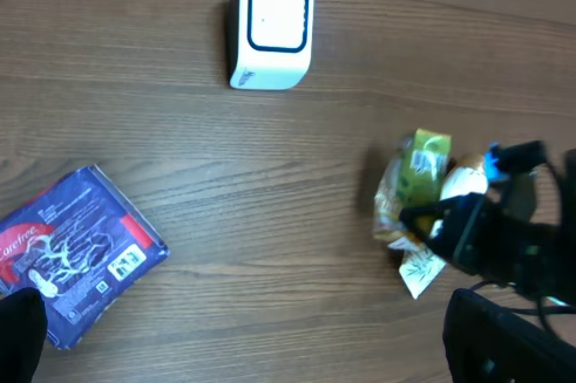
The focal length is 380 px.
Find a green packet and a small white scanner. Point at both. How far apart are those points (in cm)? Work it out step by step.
Green packet: at (426, 156), depth ≈ 42.4 cm
Small white scanner: at (269, 27), depth ≈ 42.2 cm
Gap across the image ≈ 22.7 cm
Depth gap = 42.4 - 42.2 = 0.2 cm
Straight-line distance = √(gap across the image² + depth gap²) = √(22.7² + 0.2²) = 22.7 cm
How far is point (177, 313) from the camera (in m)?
0.42
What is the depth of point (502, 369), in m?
0.07
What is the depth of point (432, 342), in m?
0.51
